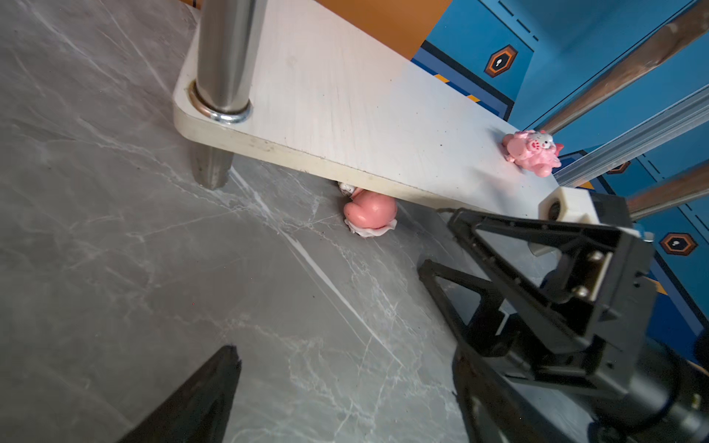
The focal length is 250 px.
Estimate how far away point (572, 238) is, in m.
0.14
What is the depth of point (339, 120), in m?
0.18
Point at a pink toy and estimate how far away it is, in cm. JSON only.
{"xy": [533, 150], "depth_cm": 30.3}
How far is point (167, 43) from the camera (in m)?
0.22
